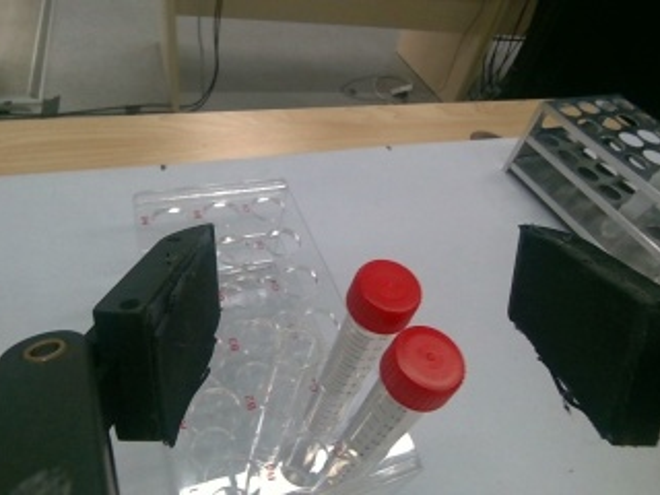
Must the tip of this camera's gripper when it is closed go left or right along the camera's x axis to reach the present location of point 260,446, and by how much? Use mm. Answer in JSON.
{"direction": "left", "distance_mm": 31}

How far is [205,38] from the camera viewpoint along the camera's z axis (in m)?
1.929

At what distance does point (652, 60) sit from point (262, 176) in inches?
48.04

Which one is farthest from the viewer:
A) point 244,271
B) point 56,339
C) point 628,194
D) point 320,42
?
point 320,42

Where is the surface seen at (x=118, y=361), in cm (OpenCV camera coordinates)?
(-3.2, 1.7, 6.7)

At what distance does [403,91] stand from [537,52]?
730 mm

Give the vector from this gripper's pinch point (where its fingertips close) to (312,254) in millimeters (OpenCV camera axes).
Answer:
(-16, 1, 102)

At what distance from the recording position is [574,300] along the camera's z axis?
83mm

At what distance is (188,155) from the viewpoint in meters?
0.385

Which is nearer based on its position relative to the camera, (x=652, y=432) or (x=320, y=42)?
(x=652, y=432)

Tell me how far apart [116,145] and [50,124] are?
0.199 feet

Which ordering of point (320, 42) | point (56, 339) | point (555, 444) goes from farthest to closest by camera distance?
point (320, 42) > point (555, 444) > point (56, 339)

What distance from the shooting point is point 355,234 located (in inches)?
12.95

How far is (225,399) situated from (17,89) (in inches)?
69.57

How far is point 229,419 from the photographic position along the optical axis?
15.4 centimetres

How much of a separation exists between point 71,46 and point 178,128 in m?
1.744

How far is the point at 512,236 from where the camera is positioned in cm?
36.4

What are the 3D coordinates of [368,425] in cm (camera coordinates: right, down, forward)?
(1.2, 5.7, 14.2)

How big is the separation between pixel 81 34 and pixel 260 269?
2.107 m

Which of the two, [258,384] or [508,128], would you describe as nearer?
[258,384]

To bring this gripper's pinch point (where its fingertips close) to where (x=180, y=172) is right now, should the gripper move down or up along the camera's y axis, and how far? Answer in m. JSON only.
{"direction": "up", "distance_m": 0.059}

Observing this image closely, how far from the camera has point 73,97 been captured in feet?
4.966

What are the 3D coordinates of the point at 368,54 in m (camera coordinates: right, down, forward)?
(0.187, -0.955, 2.218)

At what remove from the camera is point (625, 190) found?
0.360 metres

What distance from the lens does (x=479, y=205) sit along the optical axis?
38.3 centimetres

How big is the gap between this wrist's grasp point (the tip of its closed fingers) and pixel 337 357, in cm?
5.7

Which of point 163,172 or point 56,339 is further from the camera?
point 163,172
